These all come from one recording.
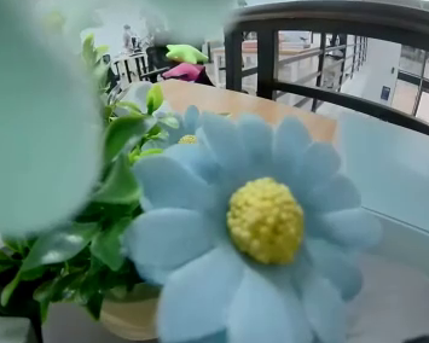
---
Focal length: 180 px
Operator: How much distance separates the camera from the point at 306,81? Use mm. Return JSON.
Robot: {"estimate_mm": 1279}
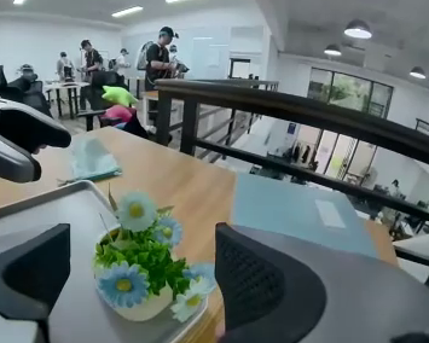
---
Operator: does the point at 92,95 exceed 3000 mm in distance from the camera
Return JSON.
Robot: {"estimate": false}
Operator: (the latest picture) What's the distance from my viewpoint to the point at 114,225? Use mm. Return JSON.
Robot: {"estimate_mm": 329}
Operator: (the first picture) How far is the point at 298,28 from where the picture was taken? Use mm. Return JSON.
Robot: {"estimate_mm": 413}
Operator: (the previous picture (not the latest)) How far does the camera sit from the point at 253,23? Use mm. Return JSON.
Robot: {"estimate_mm": 473}
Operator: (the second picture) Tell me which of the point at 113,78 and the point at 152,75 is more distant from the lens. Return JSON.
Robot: {"estimate": "point at 152,75"}
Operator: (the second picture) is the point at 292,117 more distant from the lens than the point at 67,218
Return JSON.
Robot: {"estimate": true}
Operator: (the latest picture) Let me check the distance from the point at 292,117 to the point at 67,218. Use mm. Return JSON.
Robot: {"estimate_mm": 674}
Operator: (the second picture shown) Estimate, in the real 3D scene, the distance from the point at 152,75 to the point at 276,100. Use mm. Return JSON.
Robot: {"estimate_mm": 2124}
